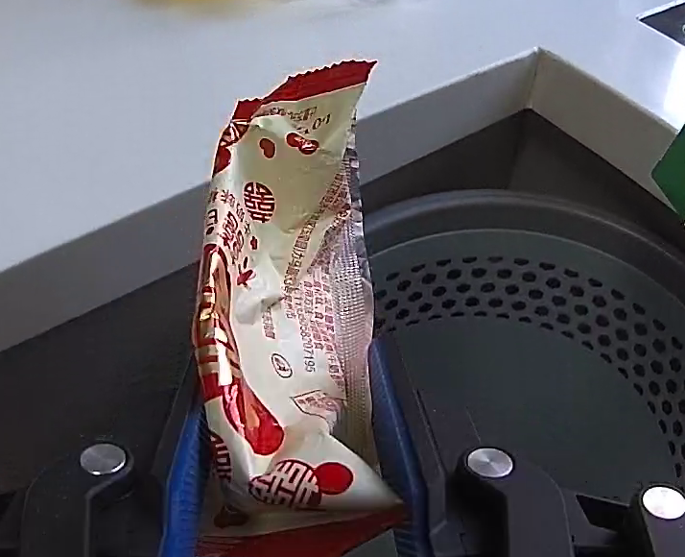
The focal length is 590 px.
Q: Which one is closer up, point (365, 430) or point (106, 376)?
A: point (365, 430)
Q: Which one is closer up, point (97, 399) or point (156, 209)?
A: point (156, 209)
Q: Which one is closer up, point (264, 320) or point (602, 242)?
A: point (264, 320)
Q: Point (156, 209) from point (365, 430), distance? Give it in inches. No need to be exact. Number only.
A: 5
